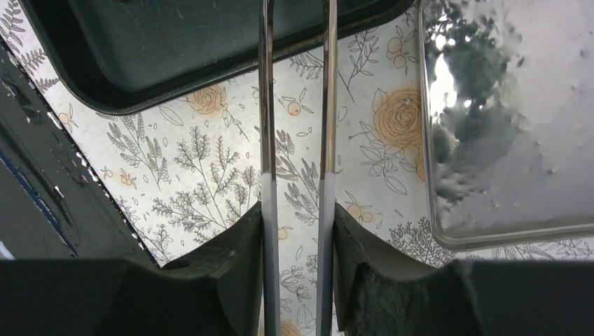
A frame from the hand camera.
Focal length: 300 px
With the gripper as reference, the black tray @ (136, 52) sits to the left.
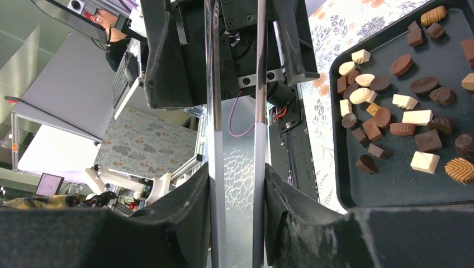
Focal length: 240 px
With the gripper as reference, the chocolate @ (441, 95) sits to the right.
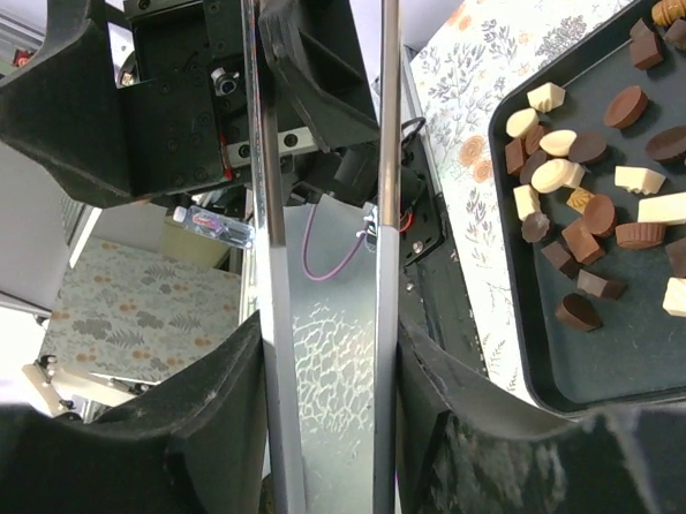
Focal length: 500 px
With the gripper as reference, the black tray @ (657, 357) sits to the right.
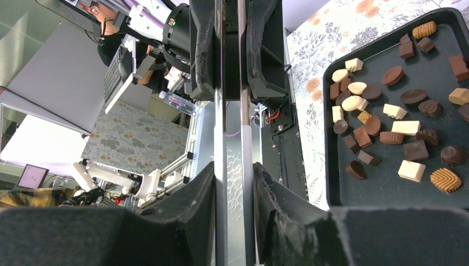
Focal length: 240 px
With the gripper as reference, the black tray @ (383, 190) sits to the right.
